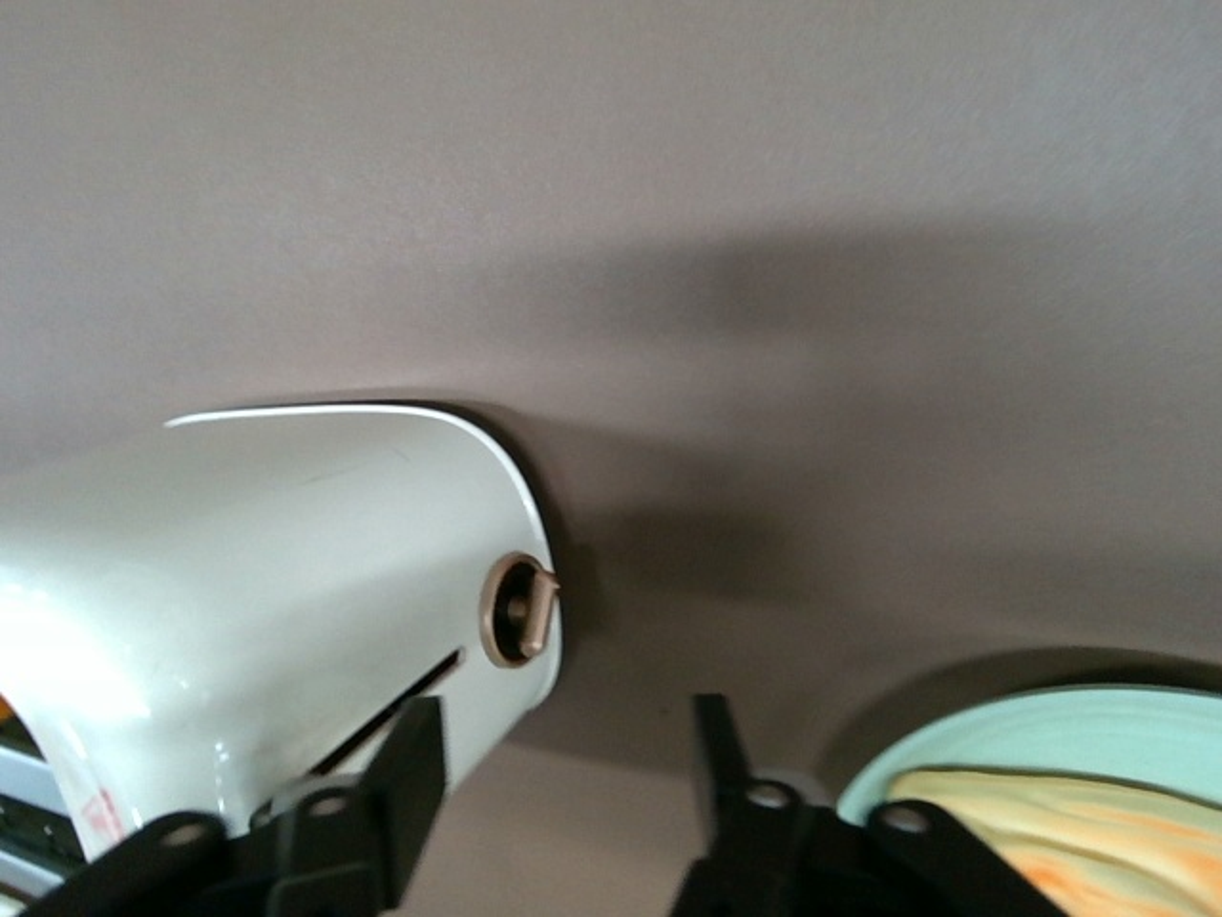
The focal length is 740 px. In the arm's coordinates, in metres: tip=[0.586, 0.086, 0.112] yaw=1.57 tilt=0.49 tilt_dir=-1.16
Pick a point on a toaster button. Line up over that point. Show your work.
Toaster button: pixel (520, 608)
Going straight down, the gripper lands at: (746, 509)
Offset right in the picture ~ -0.067 m
Offset up in the picture ~ -0.031 m
Picture right, in the arm's axes = (cos(yaw), sin(yaw)) = (cos(1.57), sin(1.57)) = (0.001, 1.000)
Picture up, in the arm's axes = (-sin(yaw), cos(yaw)) = (-1.000, 0.001)
Move = offset right * picture right + offset up * picture up = -0.067 * (0.001, 1.000) + (-0.031) * (-1.000, 0.001) = (0.031, -0.067) m
Goal = tip + move = (0.586, 0.086) + (0.031, -0.067) = (0.617, 0.019) m
Distance to move = sqrt(0.031**2 + (-0.067)**2) = 0.074 m
Lined up before the move (within 0.02 m)? 0.074 >= 0.02, so no
